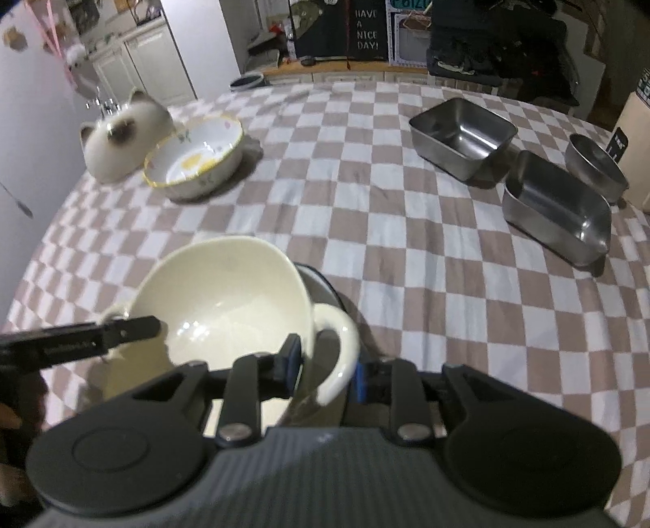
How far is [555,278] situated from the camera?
9.42 inches

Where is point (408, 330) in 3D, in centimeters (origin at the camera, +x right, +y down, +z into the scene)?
(6.5, 4.3, 23.5)

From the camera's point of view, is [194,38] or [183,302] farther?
[194,38]

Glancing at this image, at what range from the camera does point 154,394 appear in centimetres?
6.9

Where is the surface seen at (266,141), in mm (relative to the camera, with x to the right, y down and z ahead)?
(-88, -191, 387)

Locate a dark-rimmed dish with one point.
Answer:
(320, 284)

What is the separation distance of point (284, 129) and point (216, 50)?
186.1 cm

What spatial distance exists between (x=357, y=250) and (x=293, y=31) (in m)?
2.003

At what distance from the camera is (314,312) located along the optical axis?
0.454ft

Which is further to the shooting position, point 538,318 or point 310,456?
point 538,318

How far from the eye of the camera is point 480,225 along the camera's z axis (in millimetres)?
279

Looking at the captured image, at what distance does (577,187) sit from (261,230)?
0.368 m

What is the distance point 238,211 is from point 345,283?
0.153 meters

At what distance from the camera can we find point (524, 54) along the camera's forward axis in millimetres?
1060

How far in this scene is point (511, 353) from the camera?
0.213m

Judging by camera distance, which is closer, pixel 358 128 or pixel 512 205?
pixel 512 205

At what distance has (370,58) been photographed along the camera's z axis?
5.136ft

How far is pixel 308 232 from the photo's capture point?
0.973ft

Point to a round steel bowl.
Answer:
(593, 162)
